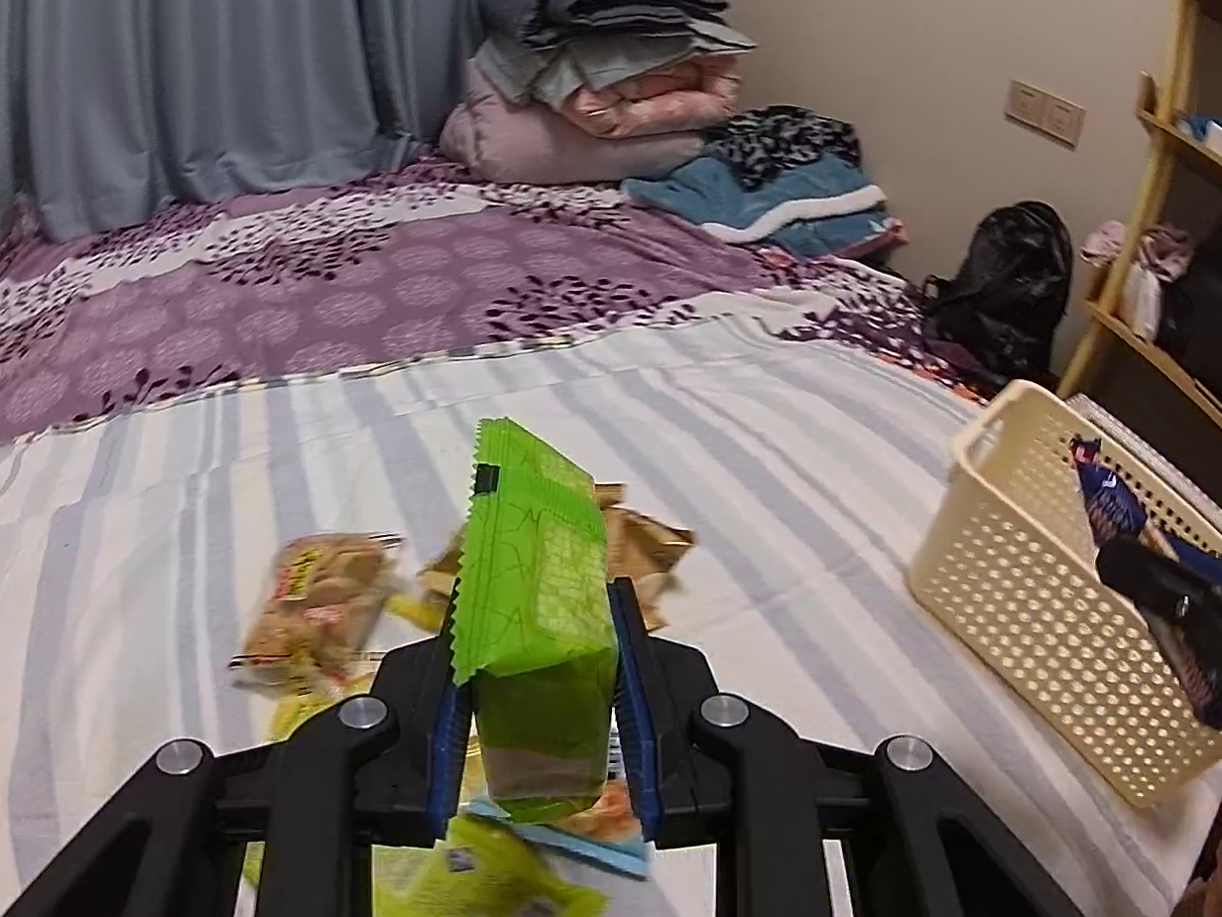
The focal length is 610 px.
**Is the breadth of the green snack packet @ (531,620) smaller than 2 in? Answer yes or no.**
yes

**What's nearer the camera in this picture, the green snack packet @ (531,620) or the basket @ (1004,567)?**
green snack packet

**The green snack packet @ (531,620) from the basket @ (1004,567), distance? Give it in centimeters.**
31.3

